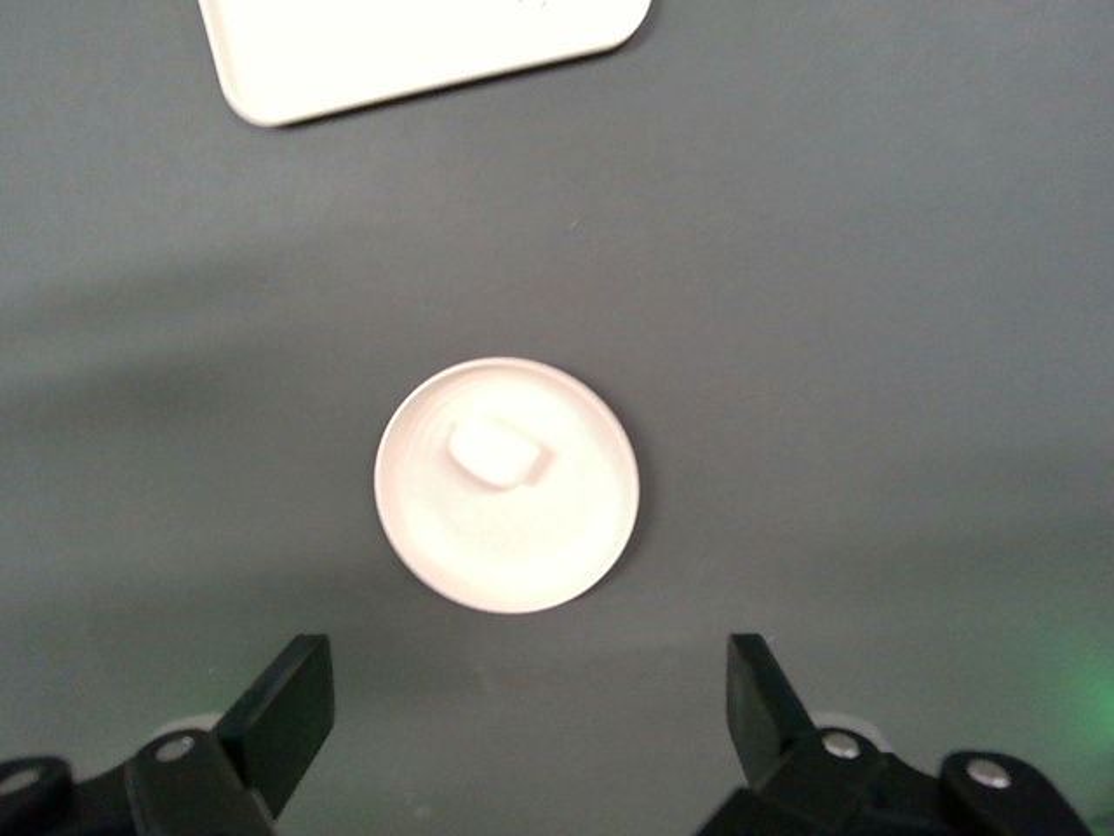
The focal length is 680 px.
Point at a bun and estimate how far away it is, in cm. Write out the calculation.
Pixel: (498, 453)
Edges: (451, 428), (530, 475)
Span in pixels = √((530 − 451)² + (475 − 428)²) = 92 px
True span ≈ 6.7 cm
Depth = focal length × true span / span in pixels = 680 × 6.7 / 92 = 49.5 cm
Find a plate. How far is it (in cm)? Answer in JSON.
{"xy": [418, 523], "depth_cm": 52.4}
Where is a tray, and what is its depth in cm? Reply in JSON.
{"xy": [399, 53], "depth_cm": 46.4}
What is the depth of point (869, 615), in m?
0.528
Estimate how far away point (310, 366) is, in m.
0.519
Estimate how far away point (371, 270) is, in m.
0.500
